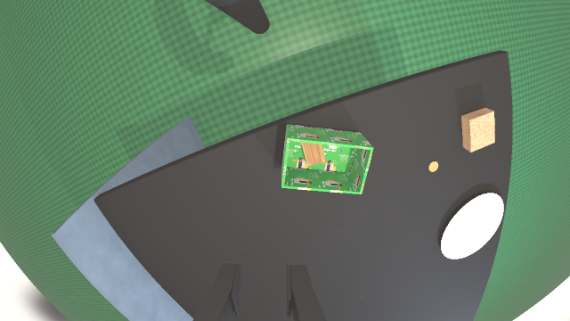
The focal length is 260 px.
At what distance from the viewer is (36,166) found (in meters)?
1.312

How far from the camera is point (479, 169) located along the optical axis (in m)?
0.468

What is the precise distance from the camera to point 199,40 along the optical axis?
1052mm

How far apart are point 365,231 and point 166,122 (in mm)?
1102

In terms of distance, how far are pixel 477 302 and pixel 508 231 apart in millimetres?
1466

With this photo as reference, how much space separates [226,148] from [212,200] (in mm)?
117

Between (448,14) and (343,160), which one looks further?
(448,14)

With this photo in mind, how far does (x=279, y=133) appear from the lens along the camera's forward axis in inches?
17.17

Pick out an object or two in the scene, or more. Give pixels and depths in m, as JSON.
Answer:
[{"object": "box", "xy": [477, 129], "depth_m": 0.398}, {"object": "block", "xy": [313, 153], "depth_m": 0.426}, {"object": "coin", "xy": [433, 166], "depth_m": 0.461}, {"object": "plate", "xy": [472, 226], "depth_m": 0.532}, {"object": "bin", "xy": [337, 166], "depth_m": 0.458}]

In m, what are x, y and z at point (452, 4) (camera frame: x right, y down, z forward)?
(0.868, -0.804, 0.947)

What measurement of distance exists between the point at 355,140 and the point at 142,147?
1254 millimetres

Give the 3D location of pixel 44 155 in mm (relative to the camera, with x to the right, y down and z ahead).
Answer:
(-1760, -36, 1277)

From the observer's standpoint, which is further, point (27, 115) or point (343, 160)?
point (27, 115)

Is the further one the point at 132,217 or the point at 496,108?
the point at 132,217

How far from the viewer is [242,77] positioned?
112.8 centimetres

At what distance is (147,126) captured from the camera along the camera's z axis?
1216mm

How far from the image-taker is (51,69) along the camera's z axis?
3.427 ft

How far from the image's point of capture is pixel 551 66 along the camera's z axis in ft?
3.312
